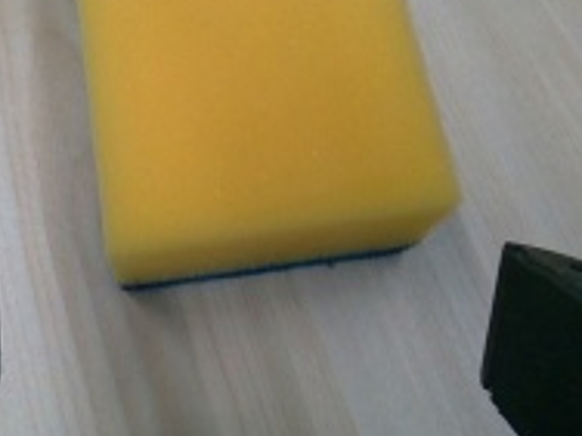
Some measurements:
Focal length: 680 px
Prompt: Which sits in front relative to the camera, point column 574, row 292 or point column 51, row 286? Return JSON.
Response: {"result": "point column 574, row 292"}

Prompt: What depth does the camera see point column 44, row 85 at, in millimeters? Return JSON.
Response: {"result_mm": 165}

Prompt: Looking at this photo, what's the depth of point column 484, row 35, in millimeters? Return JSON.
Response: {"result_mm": 189}

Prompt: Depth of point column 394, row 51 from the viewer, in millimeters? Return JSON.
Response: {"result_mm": 143}

